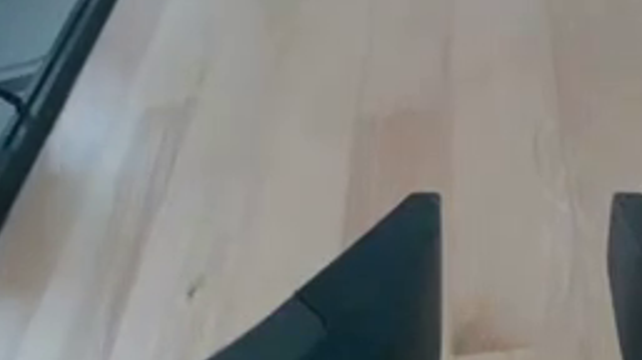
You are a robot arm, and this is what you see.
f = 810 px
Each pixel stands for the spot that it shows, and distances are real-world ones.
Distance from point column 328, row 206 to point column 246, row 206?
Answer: 1.7 inches
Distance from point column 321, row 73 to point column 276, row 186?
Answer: 2.9 inches
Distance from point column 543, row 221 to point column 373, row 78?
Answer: 5.2 inches
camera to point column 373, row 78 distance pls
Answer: 15.7 inches
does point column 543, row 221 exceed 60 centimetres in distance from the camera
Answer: No
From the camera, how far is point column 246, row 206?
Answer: 14.7 inches
